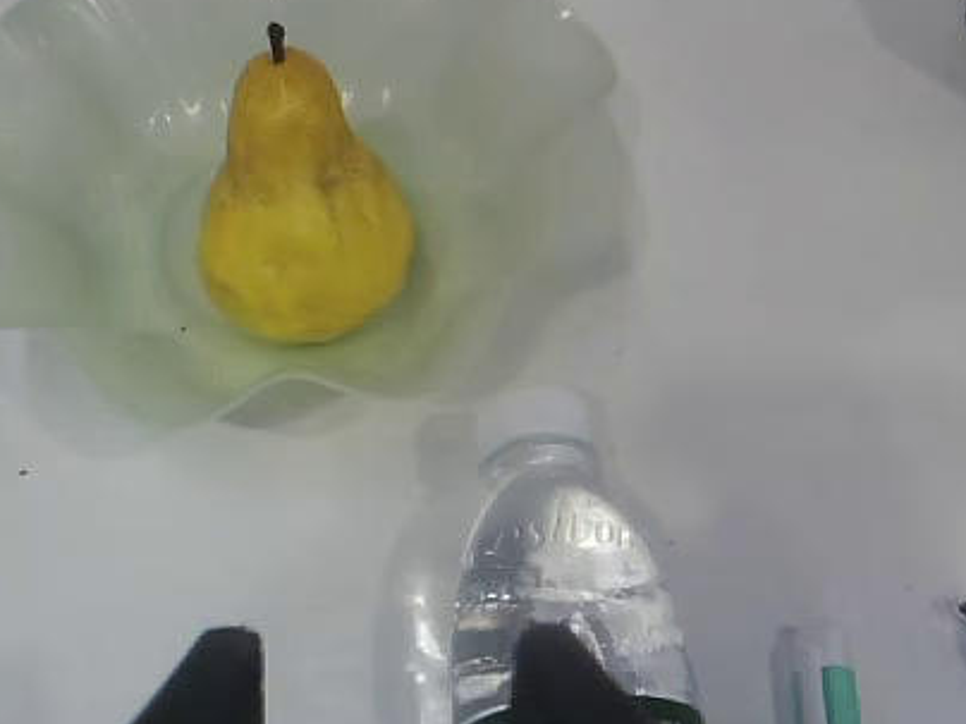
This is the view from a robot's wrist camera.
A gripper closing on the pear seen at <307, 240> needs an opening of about 5.9 centimetres.
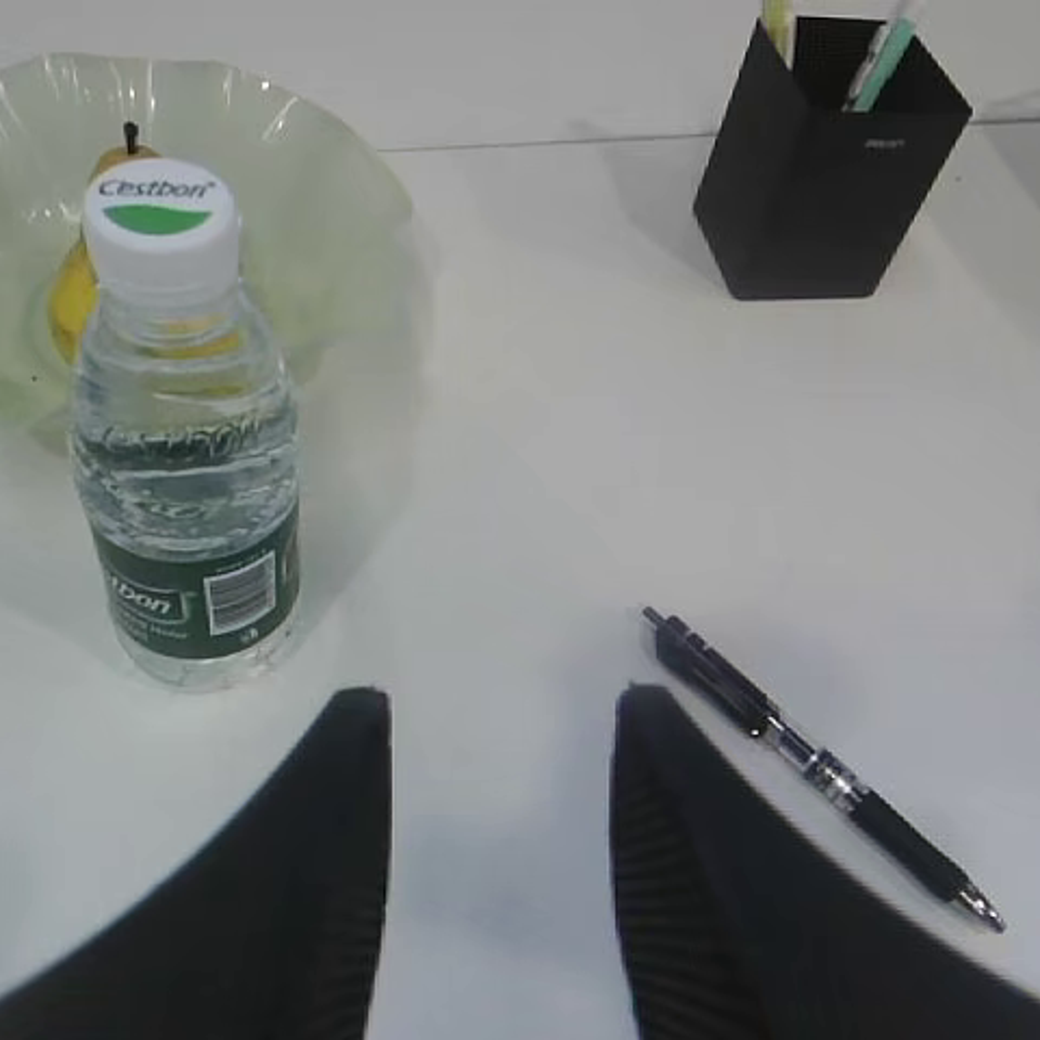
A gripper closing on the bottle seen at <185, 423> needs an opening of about 5.3 centimetres.
